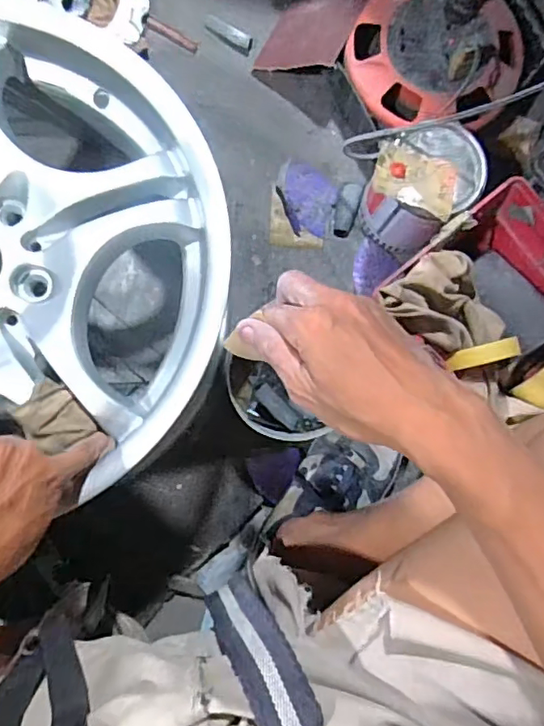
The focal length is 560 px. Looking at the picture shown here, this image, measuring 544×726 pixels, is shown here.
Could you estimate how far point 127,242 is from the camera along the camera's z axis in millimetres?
496

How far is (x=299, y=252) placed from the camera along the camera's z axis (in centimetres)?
69.1

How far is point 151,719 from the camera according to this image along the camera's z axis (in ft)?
1.028

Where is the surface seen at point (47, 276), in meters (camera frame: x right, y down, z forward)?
(-0.208, -0.079, 0.515)

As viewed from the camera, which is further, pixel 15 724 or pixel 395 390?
pixel 15 724

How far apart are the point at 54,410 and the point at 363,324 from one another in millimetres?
269

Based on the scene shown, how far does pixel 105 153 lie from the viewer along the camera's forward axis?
2.320ft

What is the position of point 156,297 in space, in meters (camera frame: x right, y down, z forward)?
(-0.142, -0.080, 0.686)

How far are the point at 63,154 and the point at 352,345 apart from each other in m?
0.535

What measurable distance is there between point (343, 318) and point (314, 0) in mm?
544

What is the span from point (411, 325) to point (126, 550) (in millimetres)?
421

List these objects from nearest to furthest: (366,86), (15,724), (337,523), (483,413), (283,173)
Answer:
1. (483,413)
2. (15,724)
3. (337,523)
4. (366,86)
5. (283,173)

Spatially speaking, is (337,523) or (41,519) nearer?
(41,519)

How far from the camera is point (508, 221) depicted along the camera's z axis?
599 mm

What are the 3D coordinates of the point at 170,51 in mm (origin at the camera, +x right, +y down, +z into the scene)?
(-127, -388, 704)

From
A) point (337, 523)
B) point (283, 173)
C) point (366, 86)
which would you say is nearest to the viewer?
point (337, 523)

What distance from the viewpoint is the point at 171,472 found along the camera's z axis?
0.660 meters

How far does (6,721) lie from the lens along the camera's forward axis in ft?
1.168

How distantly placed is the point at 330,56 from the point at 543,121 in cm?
27.6

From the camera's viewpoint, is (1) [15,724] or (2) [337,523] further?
(2) [337,523]

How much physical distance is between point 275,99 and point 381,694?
64.4 cm

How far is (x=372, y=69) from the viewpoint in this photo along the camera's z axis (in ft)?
2.076

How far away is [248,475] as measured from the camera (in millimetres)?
658
